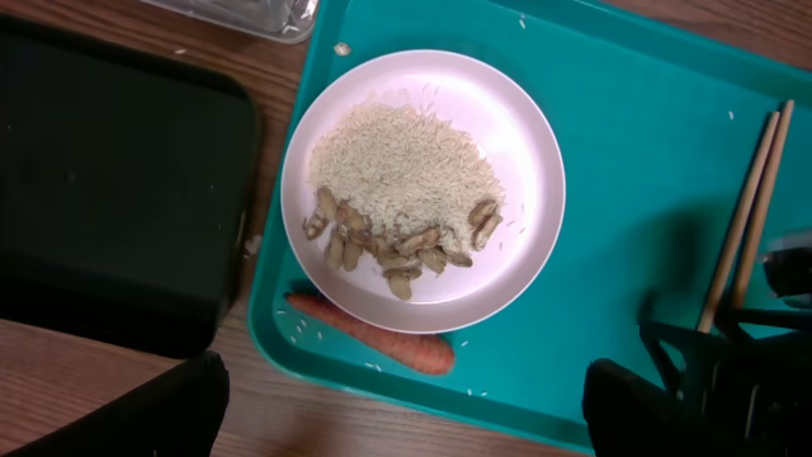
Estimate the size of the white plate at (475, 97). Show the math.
Real size ≈ 18.9 cm
Edge pixels: (282, 191), (563, 191)
Apparent size = 563 - 282 = 281 px
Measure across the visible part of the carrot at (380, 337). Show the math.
Real size ≈ 11.5 cm
Edge pixels: (302, 311), (453, 362)
Apparent size = sqrt((453 - 302)^2 + (362 - 311)^2) = 159 px
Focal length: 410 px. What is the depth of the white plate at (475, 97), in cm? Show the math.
Distance from the camera = focal length * real size / apparent size = 410 * 18.9 / 281 = 27.6 cm
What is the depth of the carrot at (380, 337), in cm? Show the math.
Distance from the camera = focal length * real size / apparent size = 410 * 11.5 / 159 = 29.7 cm
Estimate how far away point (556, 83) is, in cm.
27.6
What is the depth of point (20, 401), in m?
0.321
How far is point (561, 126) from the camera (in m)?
0.282
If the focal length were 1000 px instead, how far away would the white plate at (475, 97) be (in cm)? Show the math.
Distance from the camera = focal length * real size / apparent size = 1000 * 18.9 / 281 = 67.3 cm
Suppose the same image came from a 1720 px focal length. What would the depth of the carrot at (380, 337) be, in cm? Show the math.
Distance from the camera = focal length * real size / apparent size = 1720 * 11.5 / 159 = 124.4 cm
